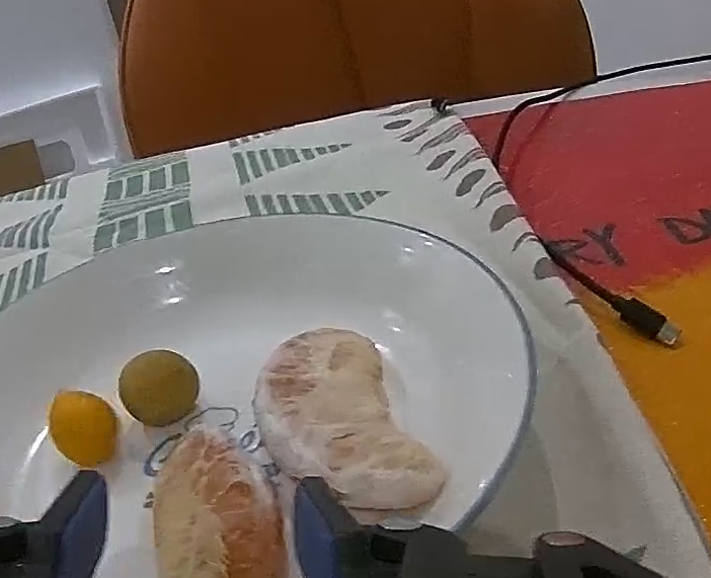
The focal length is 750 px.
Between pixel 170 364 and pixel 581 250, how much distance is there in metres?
0.195

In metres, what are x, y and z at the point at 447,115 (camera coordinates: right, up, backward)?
(0.059, 0.107, -0.463)

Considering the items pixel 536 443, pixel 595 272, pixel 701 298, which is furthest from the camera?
pixel 595 272

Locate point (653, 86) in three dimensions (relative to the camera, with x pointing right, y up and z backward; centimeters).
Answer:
(22.4, 14.6, -51.2)

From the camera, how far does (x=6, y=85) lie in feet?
5.219

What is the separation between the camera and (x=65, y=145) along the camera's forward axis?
1657 millimetres

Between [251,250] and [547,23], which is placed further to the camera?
[547,23]

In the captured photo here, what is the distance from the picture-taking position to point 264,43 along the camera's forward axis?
0.727 meters

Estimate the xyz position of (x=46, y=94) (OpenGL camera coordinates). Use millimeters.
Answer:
(-707, 464, -1622)

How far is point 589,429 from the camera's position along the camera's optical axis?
0.219m

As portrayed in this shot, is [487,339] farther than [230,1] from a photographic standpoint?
No

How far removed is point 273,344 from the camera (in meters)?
0.288

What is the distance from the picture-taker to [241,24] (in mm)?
713

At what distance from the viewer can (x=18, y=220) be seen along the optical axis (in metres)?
0.467

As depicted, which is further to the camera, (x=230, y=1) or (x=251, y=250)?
(x=230, y=1)

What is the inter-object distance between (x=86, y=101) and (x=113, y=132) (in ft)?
0.318

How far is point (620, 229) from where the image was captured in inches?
13.88

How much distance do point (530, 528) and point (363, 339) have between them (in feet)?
0.304

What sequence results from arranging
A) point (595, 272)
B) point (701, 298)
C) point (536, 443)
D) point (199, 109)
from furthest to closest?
point (199, 109)
point (595, 272)
point (701, 298)
point (536, 443)

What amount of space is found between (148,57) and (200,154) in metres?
0.215

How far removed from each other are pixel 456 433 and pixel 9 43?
1.674 meters

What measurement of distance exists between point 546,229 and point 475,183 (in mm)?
42

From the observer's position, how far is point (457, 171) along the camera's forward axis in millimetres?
382
